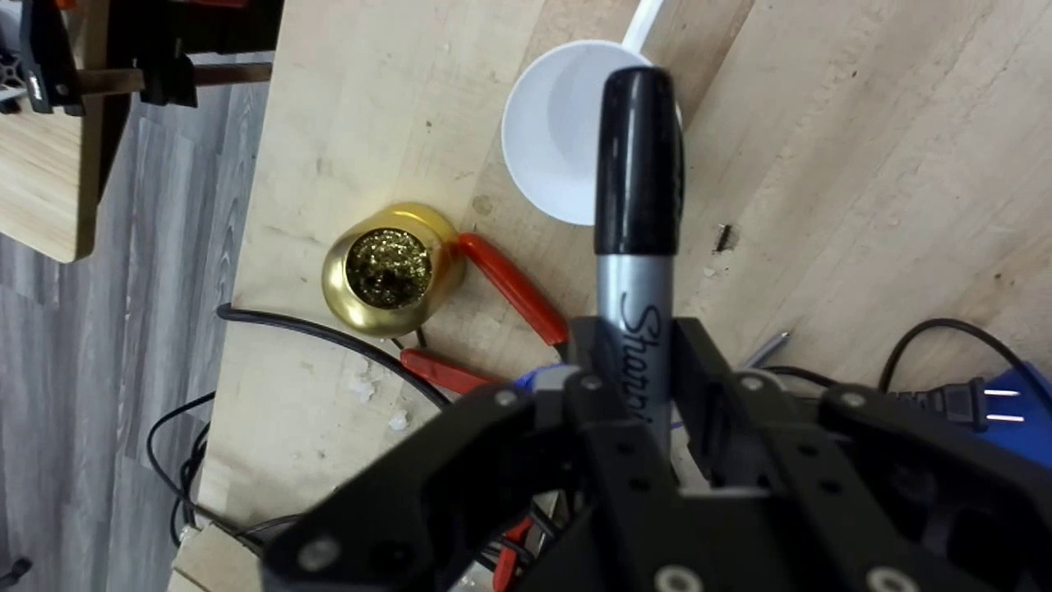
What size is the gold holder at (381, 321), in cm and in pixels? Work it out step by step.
True size: about 8.4 cm
Edge pixels: (341, 320), (444, 217)
Size in pixels = sqrt((444 - 341)^2 + (320 - 217)^2) = 146 px
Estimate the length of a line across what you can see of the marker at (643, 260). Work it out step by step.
True size: about 2.0 cm
Edge pixels: (597, 259), (673, 261)
Size in pixels = sqrt((673 - 597)^2 + (261 - 259)^2) = 76 px
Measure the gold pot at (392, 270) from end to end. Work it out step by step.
True size: about 8.4 cm
Edge pixels: (341, 320), (444, 217)
Size in pixels = sqrt((444 - 341)^2 + (320 - 217)^2) = 146 px
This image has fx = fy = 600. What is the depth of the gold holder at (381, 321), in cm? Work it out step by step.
Distance from the camera = focal length * true size / size in pixels = 600 * 8.4 / 146 = 34.5 cm
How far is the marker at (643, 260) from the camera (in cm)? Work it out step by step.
Distance from the camera = focal length * true size / size in pixels = 600 * 2.0 / 76 = 15.8 cm
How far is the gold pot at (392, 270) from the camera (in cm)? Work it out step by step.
Distance from the camera = focal length * true size / size in pixels = 600 * 8.4 / 146 = 34.5 cm
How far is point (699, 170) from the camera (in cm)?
31.7
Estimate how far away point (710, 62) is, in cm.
29.5
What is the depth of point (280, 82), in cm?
35.5
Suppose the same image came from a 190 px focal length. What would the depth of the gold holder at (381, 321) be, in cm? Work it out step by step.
Distance from the camera = focal length * true size / size in pixels = 190 * 8.4 / 146 = 10.9 cm
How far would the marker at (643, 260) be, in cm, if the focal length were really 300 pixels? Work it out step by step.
Distance from the camera = focal length * true size / size in pixels = 300 * 2.0 / 76 = 7.9 cm
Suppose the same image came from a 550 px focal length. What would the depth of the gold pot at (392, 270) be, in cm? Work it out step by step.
Distance from the camera = focal length * true size / size in pixels = 550 * 8.4 / 146 = 31.6 cm
